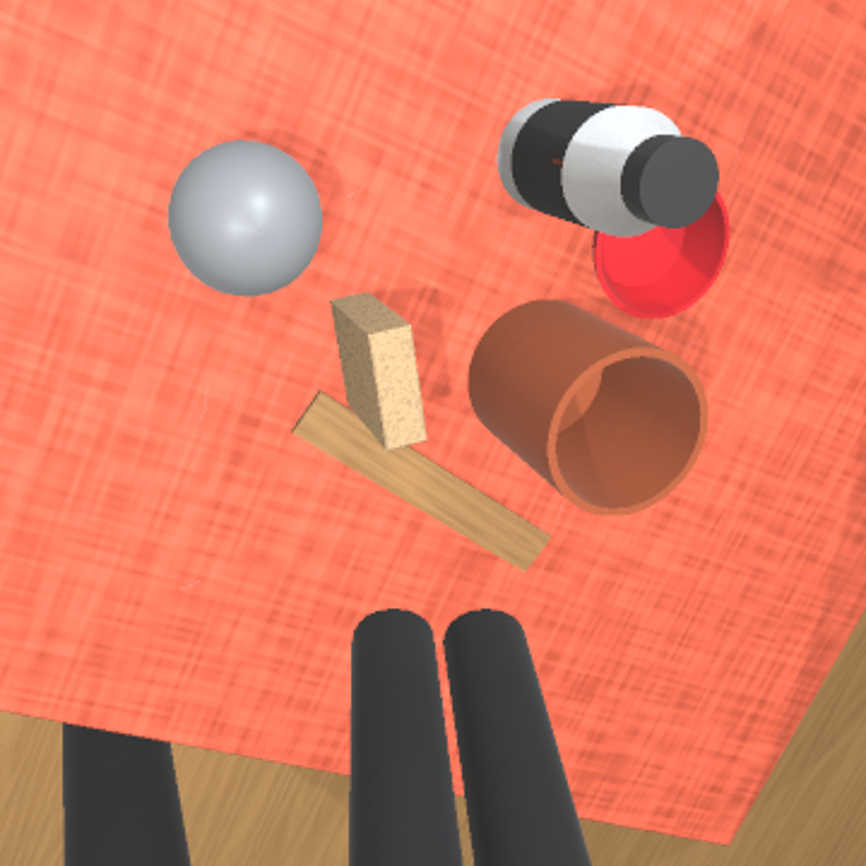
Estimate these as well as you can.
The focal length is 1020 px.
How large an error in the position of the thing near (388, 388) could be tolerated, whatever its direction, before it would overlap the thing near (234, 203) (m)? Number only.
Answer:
0.026
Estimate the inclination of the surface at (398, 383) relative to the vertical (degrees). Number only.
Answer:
90
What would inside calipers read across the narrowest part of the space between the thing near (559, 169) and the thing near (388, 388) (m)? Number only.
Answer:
0.073
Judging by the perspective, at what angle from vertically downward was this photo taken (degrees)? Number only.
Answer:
28
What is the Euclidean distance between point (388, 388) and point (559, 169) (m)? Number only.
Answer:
0.102
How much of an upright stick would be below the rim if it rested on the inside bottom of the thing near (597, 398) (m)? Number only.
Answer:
0.080
